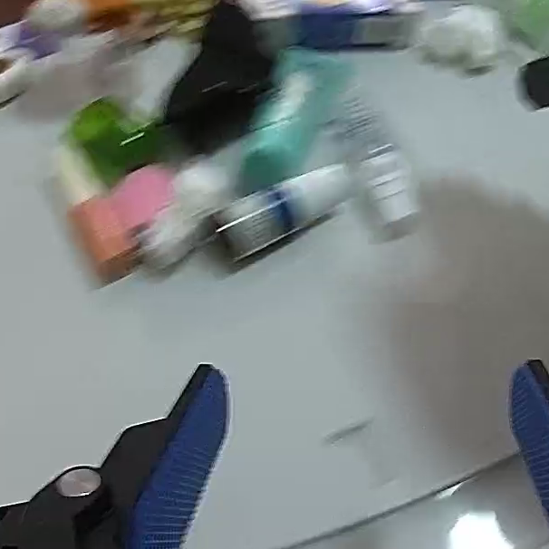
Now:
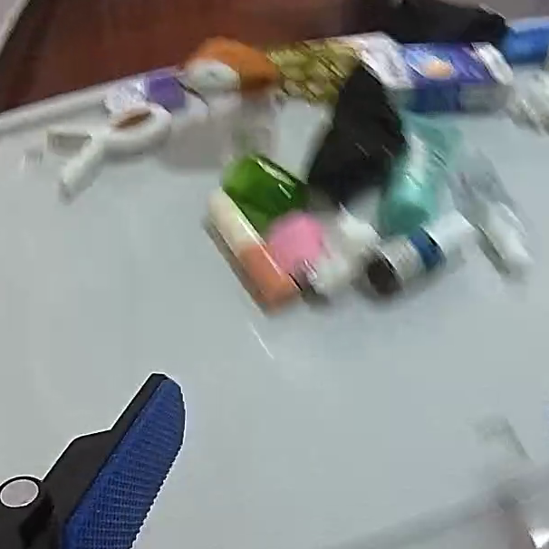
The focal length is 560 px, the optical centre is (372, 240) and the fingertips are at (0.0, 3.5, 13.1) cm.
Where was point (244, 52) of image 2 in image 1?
out of view
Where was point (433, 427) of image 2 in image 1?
[274, 422]
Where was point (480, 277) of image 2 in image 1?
[351, 235]
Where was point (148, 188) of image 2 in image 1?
out of view
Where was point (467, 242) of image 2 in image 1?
[339, 194]
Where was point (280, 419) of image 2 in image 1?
[99, 409]
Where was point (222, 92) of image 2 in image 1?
[73, 32]
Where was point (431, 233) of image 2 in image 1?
[297, 184]
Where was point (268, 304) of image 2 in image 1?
[101, 270]
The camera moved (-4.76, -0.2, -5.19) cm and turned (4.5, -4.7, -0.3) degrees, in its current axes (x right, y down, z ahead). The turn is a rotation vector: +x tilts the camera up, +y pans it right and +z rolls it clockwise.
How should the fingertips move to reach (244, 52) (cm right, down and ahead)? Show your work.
In image 1: out of view, so can't triangulate
Depth ≈ 33.0 cm
Right of the camera ≈ -8.0 cm
Down from the camera ≈ -11.7 cm
From the fingertips = (right, down, depth) - fingertips = (-8.0, -11.7, 33.0) - (0.0, 3.5, 13.1) = (-8.0, -15.2, 19.9) cm
Would the fingertips close on that exact spot? no
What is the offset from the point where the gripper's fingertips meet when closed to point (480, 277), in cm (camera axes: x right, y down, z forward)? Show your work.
In image 1: (351, 235)
Lens distortion: small
Corrected for the turn = (351, 235) rotated by (-4.5, 4.7, 0.3) degrees = (397, 279)
Parallax in x = 397 - 480 = -83 px
Pixels from centre = 397 - 372 = 25 px
Depth = (focal length * move right - pixels from centre * move ahead) / parallax = (560 * (-4.76) - 25 * (-5.19)) / (-83) = (-2665.6 - (-129.75)) / (-83) = -2535.85 / (-83) = 30.6 cm
Right of the camera = (x - centre x) * depth / focal length = (480 - 372) * 30.6 / 560 = 5.9 cm
Down from the camera = (y - centre y) * depth / focal length = (277 - 240) * 30.6 / 560 = 2.0 cm
From the fingertips = (right, down, depth) - fingertips = (5.9, 2.0, 30.6) - (0.0, 3.5, 13.1) = (5.9, -1.5, 17.5) cm
Would the fingertips close on that exact spot? no
